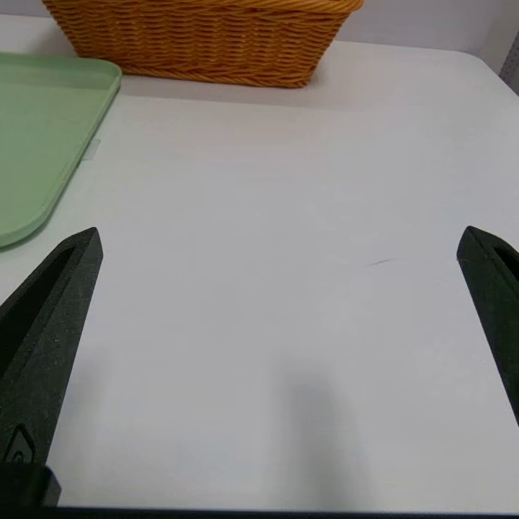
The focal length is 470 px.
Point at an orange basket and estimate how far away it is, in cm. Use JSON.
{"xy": [245, 42], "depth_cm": 41.2}
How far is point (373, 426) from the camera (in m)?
0.198
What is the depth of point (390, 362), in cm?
22.3
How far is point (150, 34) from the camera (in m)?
0.411
